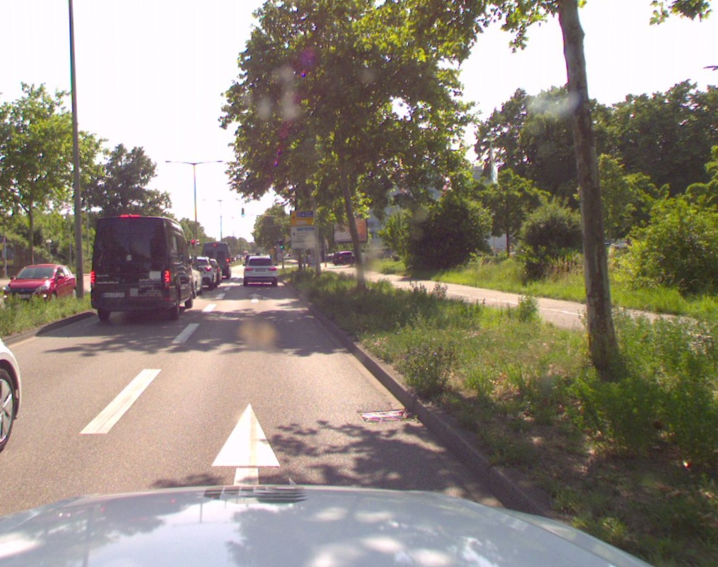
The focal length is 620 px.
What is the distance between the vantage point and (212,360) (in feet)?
29.6

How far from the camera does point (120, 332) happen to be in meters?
12.3

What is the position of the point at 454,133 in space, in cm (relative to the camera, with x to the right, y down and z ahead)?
(324, -537, 2296)

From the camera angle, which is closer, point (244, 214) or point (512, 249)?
point (512, 249)

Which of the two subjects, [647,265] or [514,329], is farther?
[647,265]

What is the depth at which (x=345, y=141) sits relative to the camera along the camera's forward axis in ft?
71.9

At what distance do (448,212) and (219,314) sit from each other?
23966 mm

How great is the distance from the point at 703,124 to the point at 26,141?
80.8m

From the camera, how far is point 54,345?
10260 mm

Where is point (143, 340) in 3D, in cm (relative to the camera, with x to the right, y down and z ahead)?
(-405, 106, 1102)

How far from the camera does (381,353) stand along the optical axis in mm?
8597

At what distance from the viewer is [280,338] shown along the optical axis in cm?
1169

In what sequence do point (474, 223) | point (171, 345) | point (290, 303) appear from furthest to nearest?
1. point (474, 223)
2. point (290, 303)
3. point (171, 345)

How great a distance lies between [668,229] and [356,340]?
37.6ft

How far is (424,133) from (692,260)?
8203mm

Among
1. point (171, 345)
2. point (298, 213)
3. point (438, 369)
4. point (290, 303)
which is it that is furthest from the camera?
point (298, 213)

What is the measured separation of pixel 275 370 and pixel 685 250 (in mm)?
13869

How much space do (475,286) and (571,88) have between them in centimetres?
2122

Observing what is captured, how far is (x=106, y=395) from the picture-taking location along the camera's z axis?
6621mm

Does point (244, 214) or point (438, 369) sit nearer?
point (438, 369)

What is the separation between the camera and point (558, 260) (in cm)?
2461

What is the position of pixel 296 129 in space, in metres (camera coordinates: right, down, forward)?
(-3.95, -9.04, 36.29)

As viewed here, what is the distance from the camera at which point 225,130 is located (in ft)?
68.2
